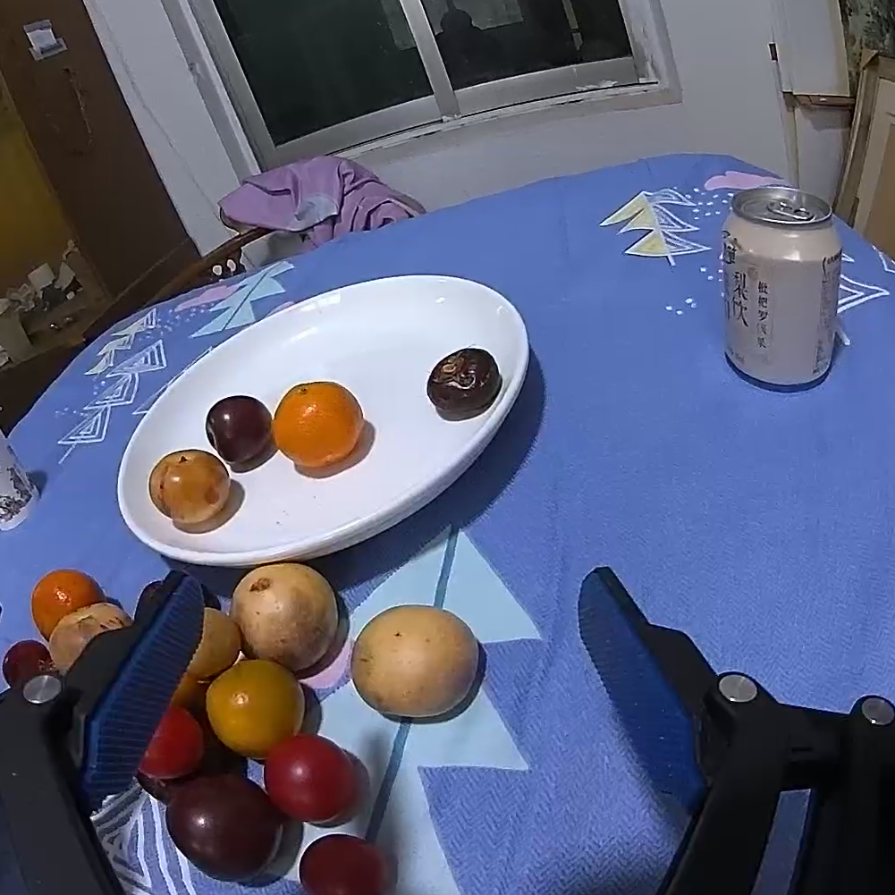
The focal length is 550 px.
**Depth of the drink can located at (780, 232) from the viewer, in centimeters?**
19.2

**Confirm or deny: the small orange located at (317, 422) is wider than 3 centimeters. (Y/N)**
Y

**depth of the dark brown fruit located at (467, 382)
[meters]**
0.277

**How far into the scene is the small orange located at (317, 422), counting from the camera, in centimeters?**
27.6

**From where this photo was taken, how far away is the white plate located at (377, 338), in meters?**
0.387

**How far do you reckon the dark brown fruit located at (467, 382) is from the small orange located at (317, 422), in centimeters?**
7.8

